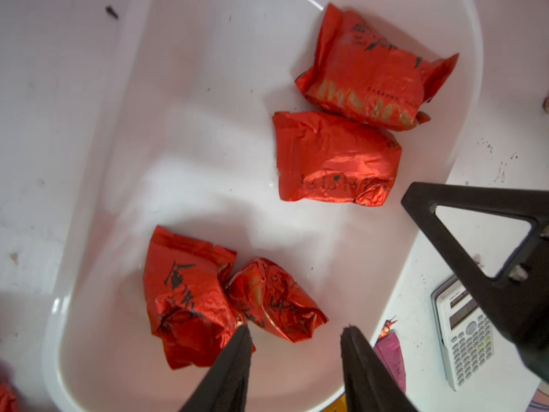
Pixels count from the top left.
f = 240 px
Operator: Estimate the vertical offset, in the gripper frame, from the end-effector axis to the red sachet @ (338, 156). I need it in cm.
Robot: 4.9 up
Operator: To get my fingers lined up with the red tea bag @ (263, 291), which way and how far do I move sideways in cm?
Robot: 2.0 to the left
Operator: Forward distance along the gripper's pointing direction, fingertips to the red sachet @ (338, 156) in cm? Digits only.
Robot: 7.9
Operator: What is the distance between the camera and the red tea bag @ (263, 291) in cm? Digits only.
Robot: 14.7
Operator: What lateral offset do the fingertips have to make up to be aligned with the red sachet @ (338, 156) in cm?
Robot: 2.6 to the right
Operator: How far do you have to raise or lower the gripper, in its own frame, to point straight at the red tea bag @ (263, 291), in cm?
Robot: 2.2 down
